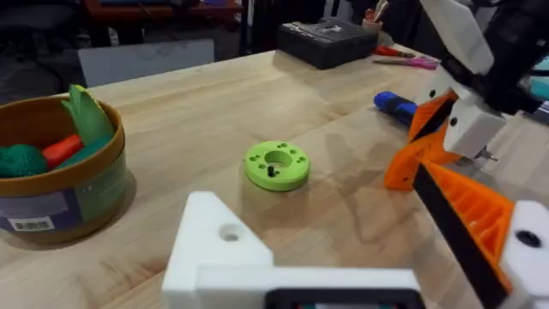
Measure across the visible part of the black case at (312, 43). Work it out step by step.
True size ≈ 26.9 cm
Edge pixels: (277, 43), (377, 43)
Size in the image = 377 − 277 = 100 px
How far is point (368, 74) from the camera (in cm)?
75.5
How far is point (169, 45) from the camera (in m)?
1.508
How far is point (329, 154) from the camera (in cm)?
48.2
